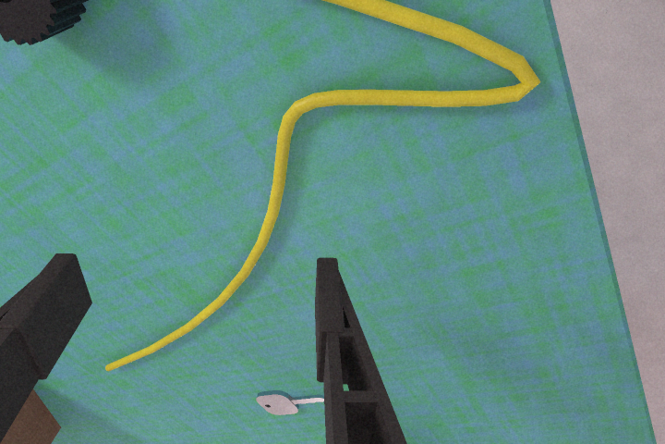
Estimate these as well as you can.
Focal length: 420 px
**Question:** After a 100 millimeters push forward along its pointing axis, is the end effector still shy of the key near [284, 401]?
**Answer:** no

**Question:** What's the depth of the surface at [624, 334] in this frame? Use millimeters.
**Answer:** 194 millimeters

**Question:** The key near [284, 401], left or right of the fingertips, and how much? Use millimeters.
**Answer:** right by 14 millimeters

